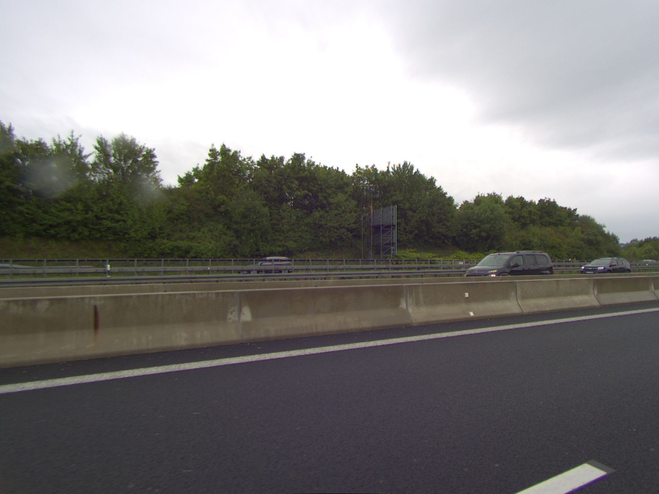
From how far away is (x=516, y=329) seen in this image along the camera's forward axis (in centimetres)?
764

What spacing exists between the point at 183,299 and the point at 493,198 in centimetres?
7799

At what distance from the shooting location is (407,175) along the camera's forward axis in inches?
2277

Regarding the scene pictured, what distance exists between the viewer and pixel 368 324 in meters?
7.72

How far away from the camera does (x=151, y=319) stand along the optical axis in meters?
6.01

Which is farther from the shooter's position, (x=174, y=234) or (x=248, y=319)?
(x=174, y=234)

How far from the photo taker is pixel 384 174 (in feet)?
193

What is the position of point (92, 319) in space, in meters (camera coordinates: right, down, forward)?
(-3.23, 0.95, 5.60)

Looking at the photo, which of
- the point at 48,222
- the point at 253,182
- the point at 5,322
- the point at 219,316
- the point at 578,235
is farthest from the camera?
the point at 578,235

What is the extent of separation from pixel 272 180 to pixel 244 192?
208 inches

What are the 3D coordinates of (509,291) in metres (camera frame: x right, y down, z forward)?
(4.50, 1.07, 9.99)

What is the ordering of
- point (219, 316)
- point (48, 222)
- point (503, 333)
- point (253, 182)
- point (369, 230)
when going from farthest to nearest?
1. point (369, 230)
2. point (253, 182)
3. point (48, 222)
4. point (503, 333)
5. point (219, 316)

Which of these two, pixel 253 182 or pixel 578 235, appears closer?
pixel 253 182

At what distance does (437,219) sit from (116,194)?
141 feet

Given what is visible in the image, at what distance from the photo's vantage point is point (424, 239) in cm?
6081

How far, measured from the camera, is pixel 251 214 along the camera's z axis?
43907 mm

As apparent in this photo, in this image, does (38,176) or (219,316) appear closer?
(219,316)

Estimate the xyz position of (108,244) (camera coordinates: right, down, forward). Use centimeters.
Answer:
(-2110, -23, 3928)

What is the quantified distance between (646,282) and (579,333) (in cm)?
870

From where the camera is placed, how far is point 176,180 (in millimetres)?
52873

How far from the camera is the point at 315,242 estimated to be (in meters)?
50.1

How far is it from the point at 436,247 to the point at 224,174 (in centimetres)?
3232

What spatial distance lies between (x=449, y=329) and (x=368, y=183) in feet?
173
